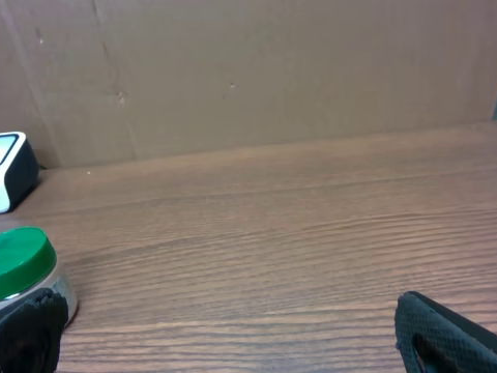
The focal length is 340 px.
**Question:** Left or right: where is the green-lidded jar relative to the jaws?
**Answer:** left

**Question:** What's the approach-axis offset to the green-lidded jar from the fingertips? (in mm)
**Answer:** 135

